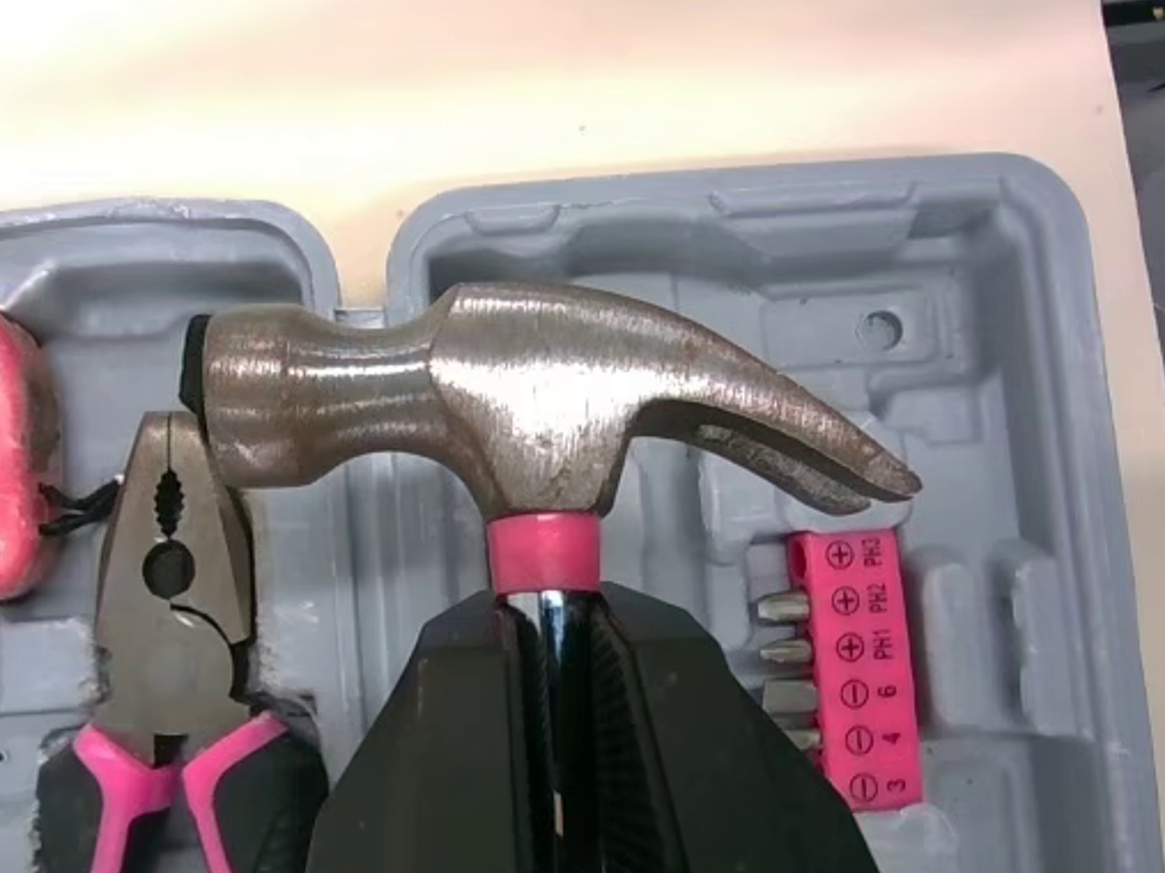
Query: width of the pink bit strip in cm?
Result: 1.6
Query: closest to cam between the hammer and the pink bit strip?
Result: hammer
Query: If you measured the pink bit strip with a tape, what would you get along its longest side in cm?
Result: 4.6
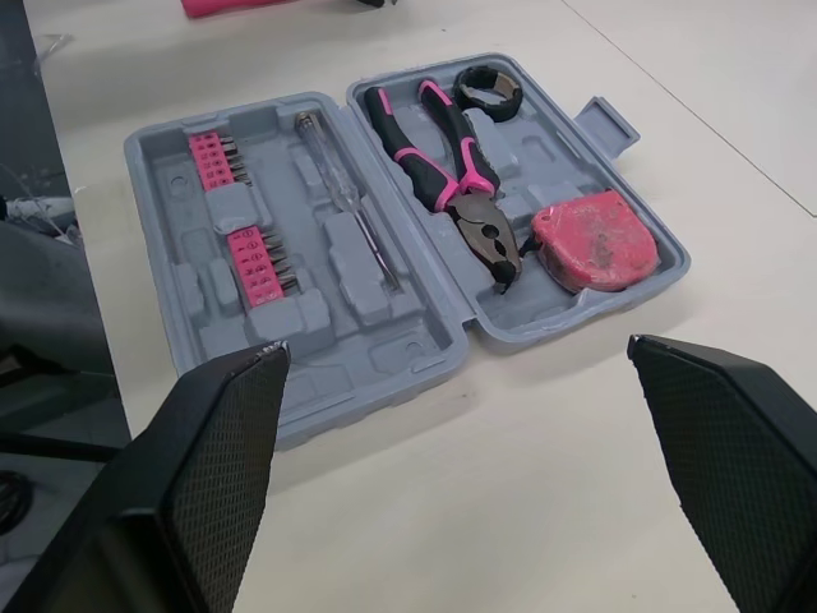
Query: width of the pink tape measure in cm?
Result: 5.9
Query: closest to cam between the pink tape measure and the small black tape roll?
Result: pink tape measure
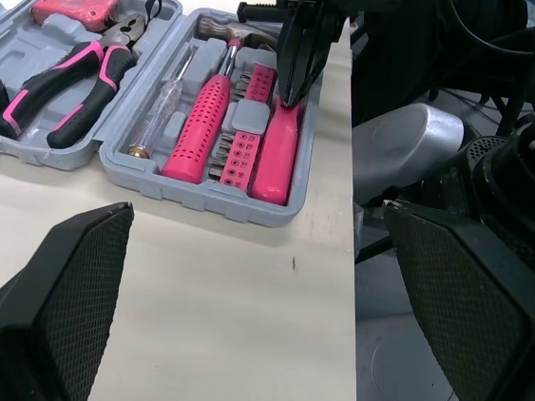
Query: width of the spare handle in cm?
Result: 2.1
